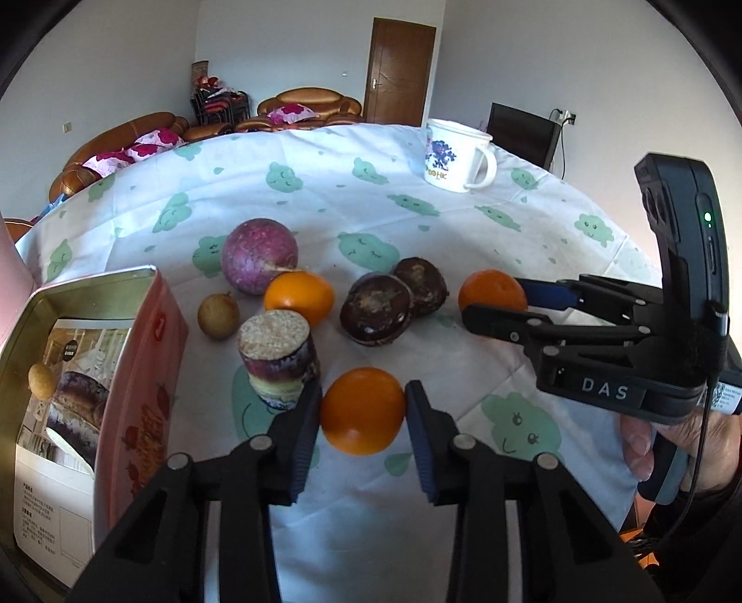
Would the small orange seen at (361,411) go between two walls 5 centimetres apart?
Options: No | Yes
Yes
